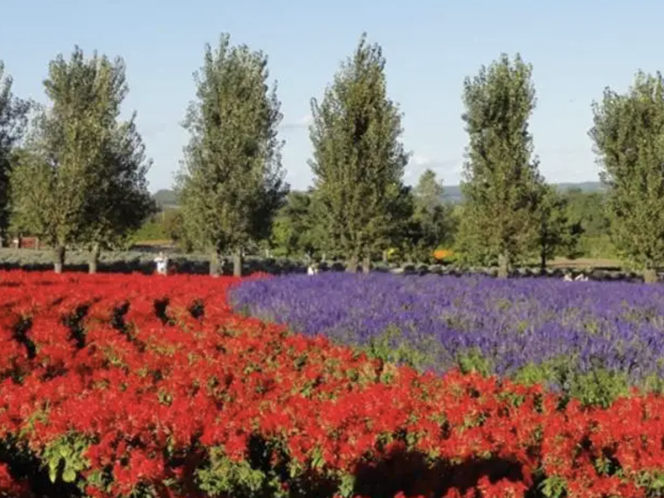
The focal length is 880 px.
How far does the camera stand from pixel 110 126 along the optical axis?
32927mm

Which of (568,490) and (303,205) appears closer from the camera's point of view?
(568,490)

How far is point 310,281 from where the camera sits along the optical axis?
52.9 feet

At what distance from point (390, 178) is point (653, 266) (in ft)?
32.5

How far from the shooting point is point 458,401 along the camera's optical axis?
6584 mm

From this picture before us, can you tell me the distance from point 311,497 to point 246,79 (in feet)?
92.2

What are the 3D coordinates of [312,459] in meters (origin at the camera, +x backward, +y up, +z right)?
(-5.50, -1.32, -0.12)

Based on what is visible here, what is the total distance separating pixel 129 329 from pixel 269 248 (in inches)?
2070

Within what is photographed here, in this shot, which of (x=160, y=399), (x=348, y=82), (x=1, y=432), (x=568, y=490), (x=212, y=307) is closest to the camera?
(x=568, y=490)

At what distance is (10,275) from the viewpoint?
68.1ft

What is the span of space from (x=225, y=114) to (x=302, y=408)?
84.8 ft

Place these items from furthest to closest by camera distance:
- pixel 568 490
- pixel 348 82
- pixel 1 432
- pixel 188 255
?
pixel 188 255 → pixel 348 82 → pixel 1 432 → pixel 568 490

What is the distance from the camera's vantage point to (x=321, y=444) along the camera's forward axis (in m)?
5.52

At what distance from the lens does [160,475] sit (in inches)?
199

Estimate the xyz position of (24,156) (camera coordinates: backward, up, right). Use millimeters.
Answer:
(-31794, 3352, -11120)

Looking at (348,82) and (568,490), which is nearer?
(568,490)

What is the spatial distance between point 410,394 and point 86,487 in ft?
8.66

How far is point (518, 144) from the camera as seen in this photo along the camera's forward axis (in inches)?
1199

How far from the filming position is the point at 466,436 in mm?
5693

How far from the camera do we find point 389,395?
21.8ft

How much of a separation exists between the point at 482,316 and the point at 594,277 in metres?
27.5

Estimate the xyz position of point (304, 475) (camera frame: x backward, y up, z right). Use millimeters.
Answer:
(-5317, -1375, -165)

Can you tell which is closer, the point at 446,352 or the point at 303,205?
the point at 446,352
